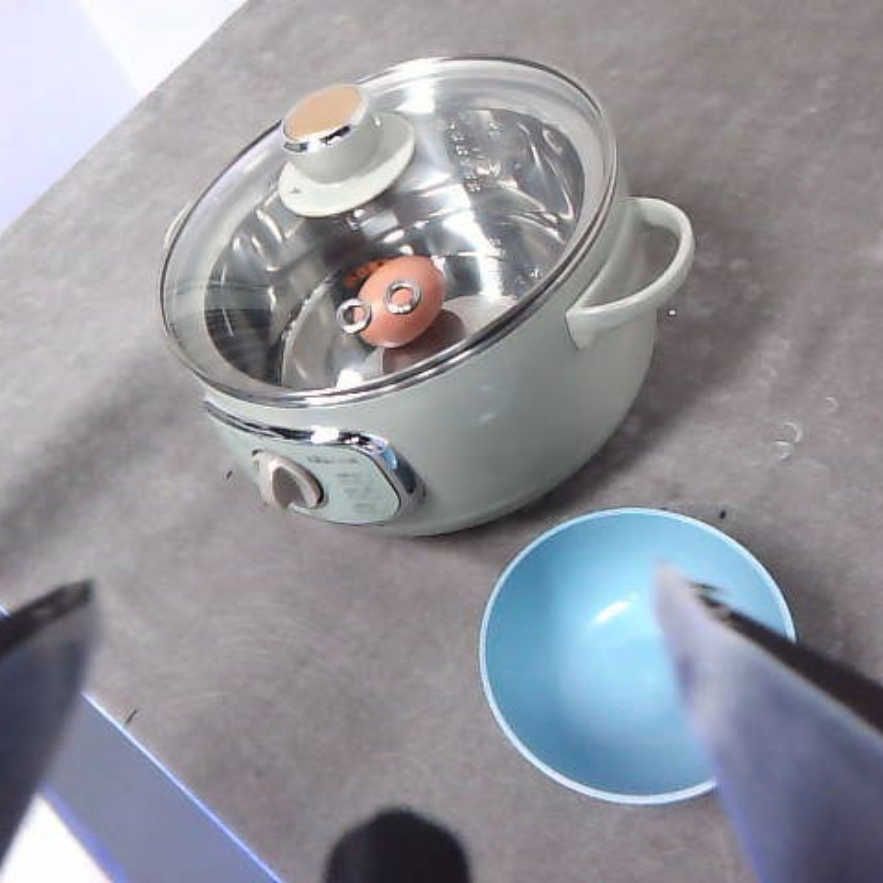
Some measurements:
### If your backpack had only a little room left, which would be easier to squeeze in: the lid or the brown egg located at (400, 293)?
the brown egg

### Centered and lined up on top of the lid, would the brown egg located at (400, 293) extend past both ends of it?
no

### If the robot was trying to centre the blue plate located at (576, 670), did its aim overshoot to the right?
no

